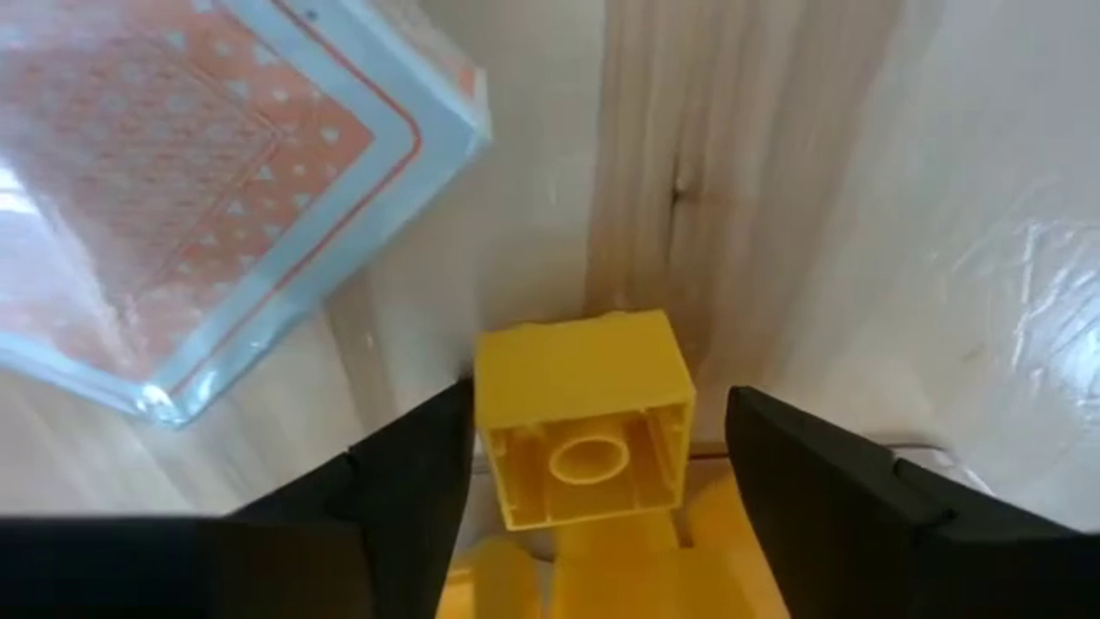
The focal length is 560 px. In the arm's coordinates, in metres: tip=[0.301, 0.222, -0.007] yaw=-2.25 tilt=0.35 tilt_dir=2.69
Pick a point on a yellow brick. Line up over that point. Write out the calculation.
Yellow brick: at (585, 429)
Spot straight below the gripper: (602, 408)
Gap right in the image ≈ -0.006 m
Gap up in the image ≈ 0.013 m (measured parallel to the ground, though from here the point appears below the landing spot)
Image right, in the arm's axes = (cos(yaw), sin(yaw)) = (cos(-2.25), sin(-2.25)) = (-0.628, -0.778)
Image up, in the arm's axes = (-sin(yaw), cos(yaw)) = (0.778, -0.628)
Move = gap right × image right + gap up × image up = -0.006 × (-0.628, -0.778) + 0.013 × (0.778, -0.628) = (0.014, -0.003) m
New position = tip + move = (0.301, 0.222) + (0.014, -0.003) = (0.315, 0.219) m
Length of the move = √(0.014² + (-0.003)²) = 0.014 m
Already lined up (within 0.02 m)? 0.014 < 0.02, so yes
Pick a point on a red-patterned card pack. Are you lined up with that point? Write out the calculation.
Red-patterned card pack: at (189, 172)
Spot straight below the gripper: (602, 408)
Gap right in the image ≈ -0.048 m
Gap up in the image ≈ 0.059 m
Image right, in the arm's axes = (cos(yaw), sin(yaw)) = (cos(-2.25), sin(-2.25)) = (-0.628, -0.778)
Image up, in the arm's axes = (-sin(yaw), cos(yaw)) = (0.778, -0.628)
Move = gap right × image right + gap up × image up = -0.048 × (-0.628, -0.778) + 0.059 × (0.778, -0.628) = (0.076, 0.000) m
New position = tip + move = (0.301, 0.222) + (0.076, 0.000) = (0.377, 0.222) m
Length of the move = √(0.076² + 0.000²) = 0.076 m
Lined up (within 0.02 m)? 0.076 ≥ 0.02, so no
